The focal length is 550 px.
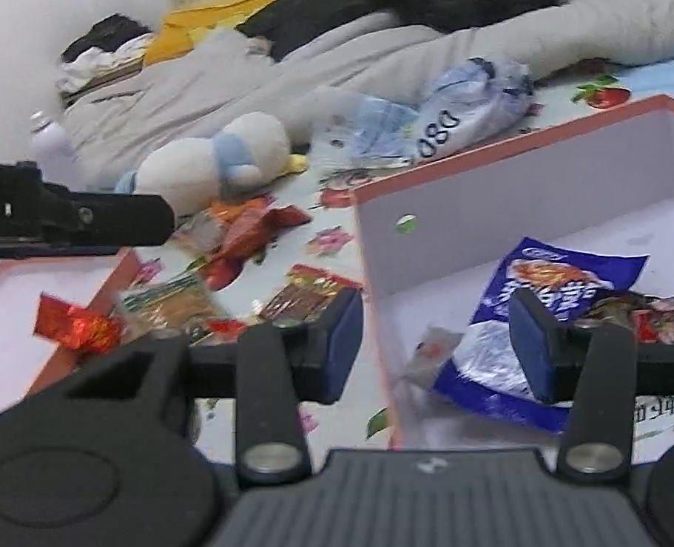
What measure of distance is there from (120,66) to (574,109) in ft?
5.809

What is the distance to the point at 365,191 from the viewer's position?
0.458m

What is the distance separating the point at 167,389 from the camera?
3.15 inches

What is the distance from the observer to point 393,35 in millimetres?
892

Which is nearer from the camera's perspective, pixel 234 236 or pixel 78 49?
pixel 234 236

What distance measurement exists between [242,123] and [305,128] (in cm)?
10.0

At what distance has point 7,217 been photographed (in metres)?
0.128

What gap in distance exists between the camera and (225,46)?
47.00 inches

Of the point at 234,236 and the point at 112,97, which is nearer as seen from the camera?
the point at 234,236

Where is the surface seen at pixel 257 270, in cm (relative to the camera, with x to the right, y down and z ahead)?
(-9.0, -0.1, 62.0)

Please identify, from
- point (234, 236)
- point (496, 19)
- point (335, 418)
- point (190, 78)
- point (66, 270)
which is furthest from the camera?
point (190, 78)

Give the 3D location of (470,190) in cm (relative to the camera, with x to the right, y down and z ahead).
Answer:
(11.5, -7.2, 46.3)

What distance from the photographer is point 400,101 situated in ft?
2.525

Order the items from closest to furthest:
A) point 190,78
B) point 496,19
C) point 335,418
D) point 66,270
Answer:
point 335,418 → point 66,270 → point 496,19 → point 190,78

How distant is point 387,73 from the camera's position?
788 mm

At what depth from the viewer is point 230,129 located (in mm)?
736

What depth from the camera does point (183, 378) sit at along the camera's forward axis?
3.48 inches

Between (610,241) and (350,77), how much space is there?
50.7cm

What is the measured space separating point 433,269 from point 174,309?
0.926ft

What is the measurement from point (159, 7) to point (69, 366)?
2027 millimetres

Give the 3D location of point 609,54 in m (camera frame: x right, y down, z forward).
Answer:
(0.411, -0.328, 0.712)

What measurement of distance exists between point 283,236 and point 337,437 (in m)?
0.312

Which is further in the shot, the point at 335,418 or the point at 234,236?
the point at 234,236
